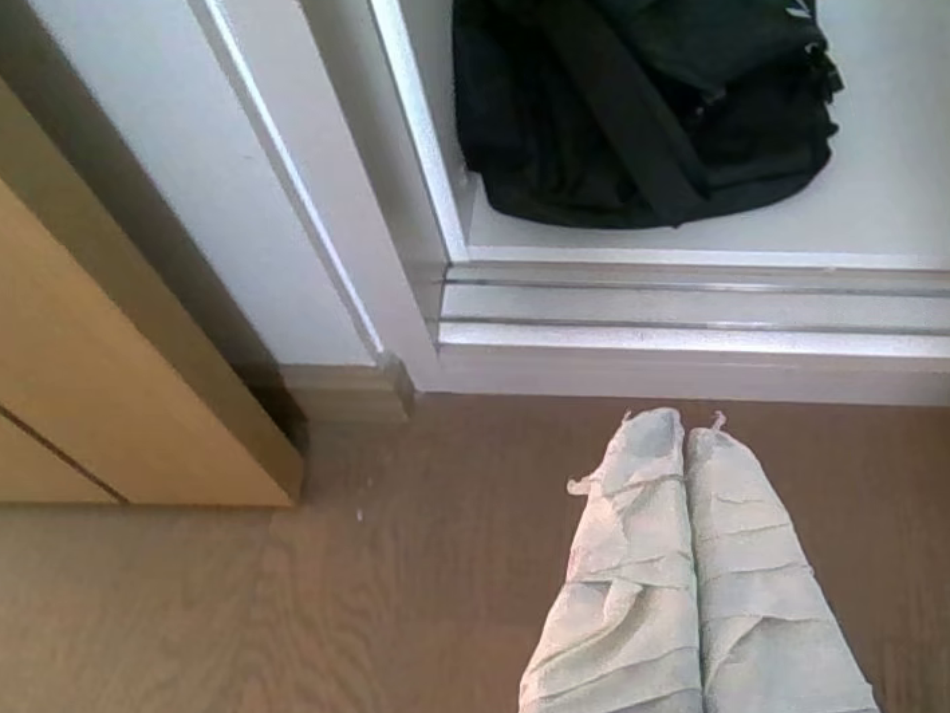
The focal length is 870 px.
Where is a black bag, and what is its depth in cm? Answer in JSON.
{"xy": [641, 93], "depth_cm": 70.3}
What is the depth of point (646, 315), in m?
0.776
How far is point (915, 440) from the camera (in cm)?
79.7
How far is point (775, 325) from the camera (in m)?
0.769
